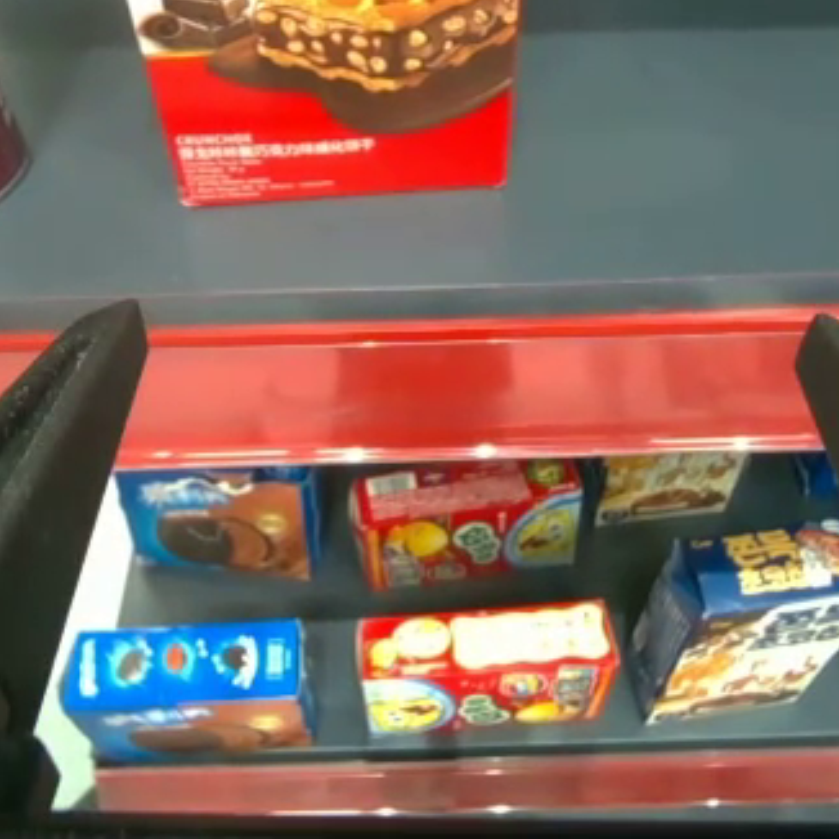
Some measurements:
Operator: Camera-frame coordinates of the red shelf lip (x right, y down, z forward), in centimeters?
Robot: (6.7, -0.1, 22.9)
